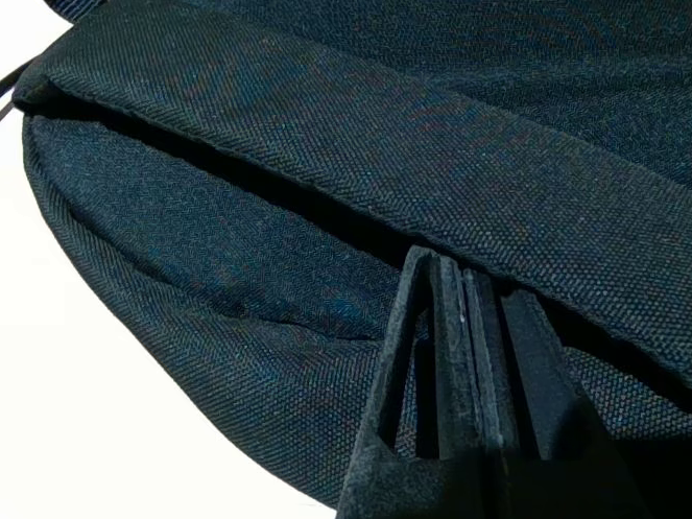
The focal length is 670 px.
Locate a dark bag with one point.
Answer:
[566,139]

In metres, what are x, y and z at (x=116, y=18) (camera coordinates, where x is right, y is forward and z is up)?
(-0.053, 0.163, 0.056)

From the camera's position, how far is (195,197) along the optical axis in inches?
5.87

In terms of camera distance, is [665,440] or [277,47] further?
[277,47]

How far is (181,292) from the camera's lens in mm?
142

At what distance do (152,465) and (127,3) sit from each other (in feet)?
0.449

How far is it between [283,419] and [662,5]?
13.1cm

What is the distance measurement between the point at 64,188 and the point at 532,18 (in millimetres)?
118

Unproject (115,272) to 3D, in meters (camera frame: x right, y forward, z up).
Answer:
(-0.048, 0.147, -0.003)

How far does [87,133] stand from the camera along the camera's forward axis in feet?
0.525

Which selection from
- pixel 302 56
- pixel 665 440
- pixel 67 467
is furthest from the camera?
pixel 67 467

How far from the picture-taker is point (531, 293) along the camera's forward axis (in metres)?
0.097

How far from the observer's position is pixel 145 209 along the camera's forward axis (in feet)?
0.493

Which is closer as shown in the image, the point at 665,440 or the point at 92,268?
the point at 665,440

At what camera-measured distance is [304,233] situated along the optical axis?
0.460 feet

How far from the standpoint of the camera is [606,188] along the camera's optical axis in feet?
0.350

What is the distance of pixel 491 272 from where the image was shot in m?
0.099

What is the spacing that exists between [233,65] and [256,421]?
7.2 cm
